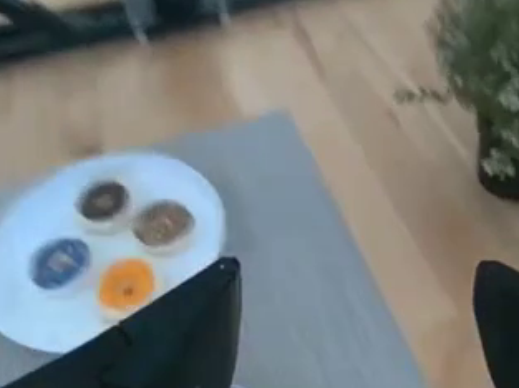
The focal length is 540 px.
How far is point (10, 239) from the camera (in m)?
0.453
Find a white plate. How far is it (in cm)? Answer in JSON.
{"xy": [43, 320], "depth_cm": 41.1}
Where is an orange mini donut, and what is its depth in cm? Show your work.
Position in the image: (125, 287)
Edge pixels: (100, 303), (151, 267)
Size in the image = sqrt((151 - 100)**2 + (303 - 267)**2) = 62 px
Actual size ~ 4.5 cm
Depth = focal length * actual size / size in the image = 540 * 4.5 / 62 = 39.2 cm
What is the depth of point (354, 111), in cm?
56.1
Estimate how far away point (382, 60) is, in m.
0.616
